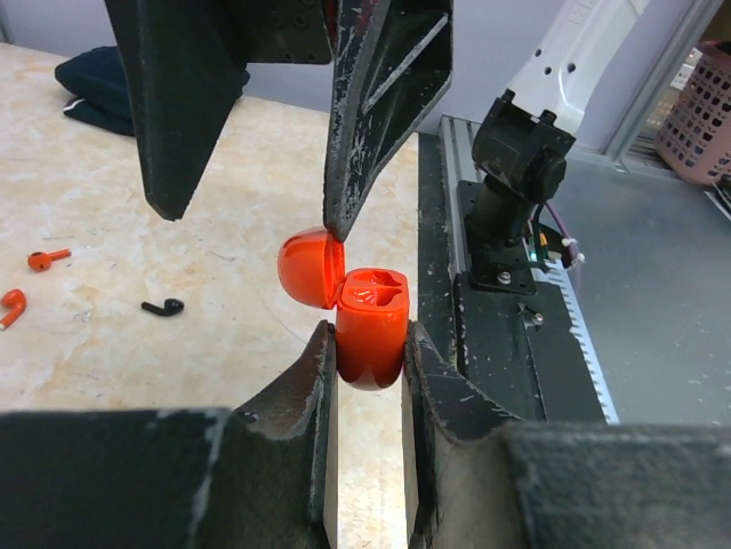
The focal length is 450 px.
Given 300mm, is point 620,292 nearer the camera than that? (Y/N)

N

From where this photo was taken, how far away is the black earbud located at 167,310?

354mm

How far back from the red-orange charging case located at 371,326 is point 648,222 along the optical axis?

502mm

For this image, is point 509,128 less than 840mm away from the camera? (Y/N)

Y

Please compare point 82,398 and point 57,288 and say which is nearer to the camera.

point 82,398

